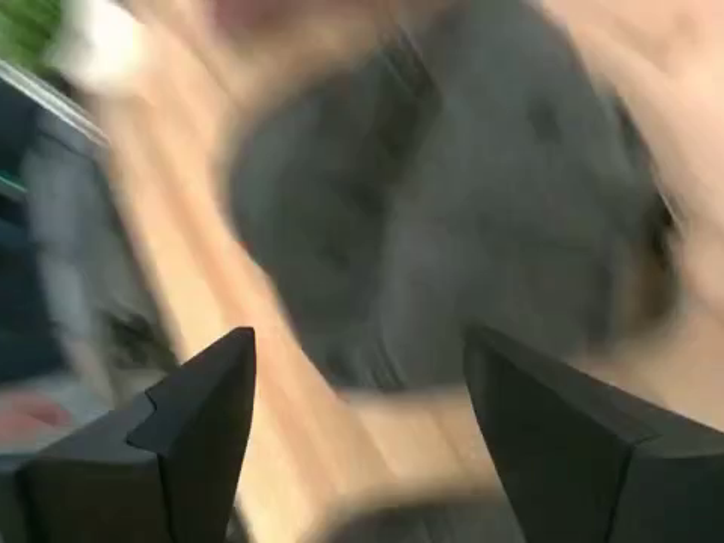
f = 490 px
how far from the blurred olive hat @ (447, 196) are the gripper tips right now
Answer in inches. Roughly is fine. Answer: 6 inches
